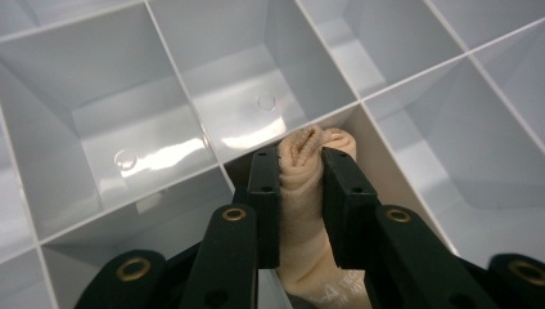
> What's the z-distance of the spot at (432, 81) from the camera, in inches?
5.6 inches.
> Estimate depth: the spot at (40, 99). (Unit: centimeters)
12.8 centimeters.
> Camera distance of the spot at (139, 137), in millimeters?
154 millimeters.
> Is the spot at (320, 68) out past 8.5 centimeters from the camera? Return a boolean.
True
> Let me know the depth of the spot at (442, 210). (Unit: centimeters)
16.0 centimeters.
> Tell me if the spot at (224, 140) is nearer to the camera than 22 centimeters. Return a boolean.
True
